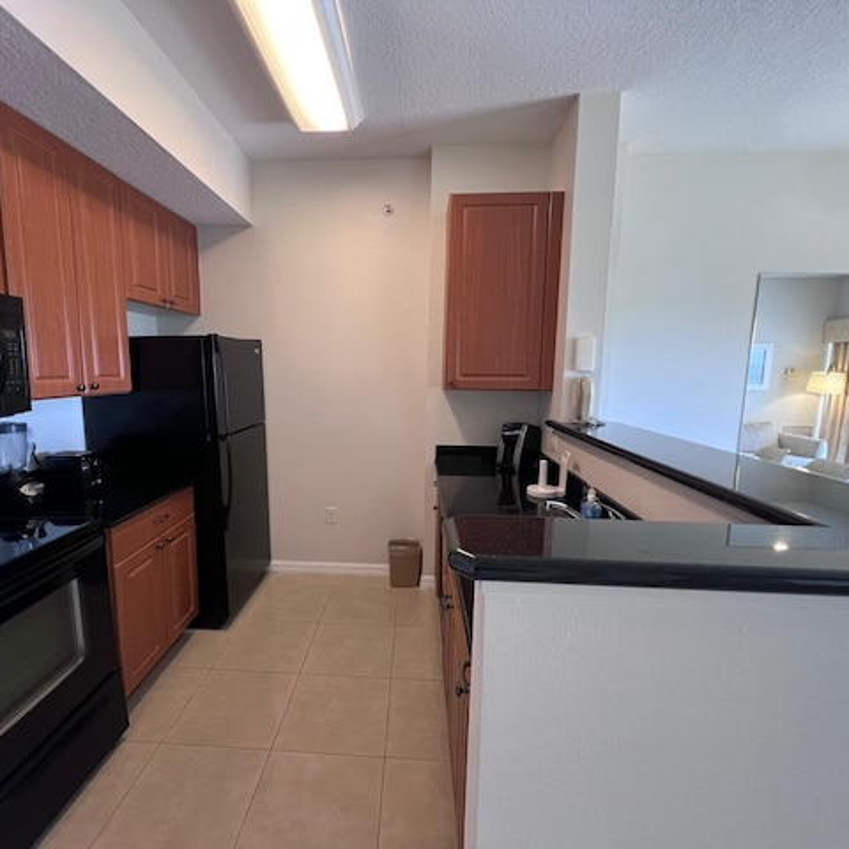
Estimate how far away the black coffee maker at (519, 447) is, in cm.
261.3
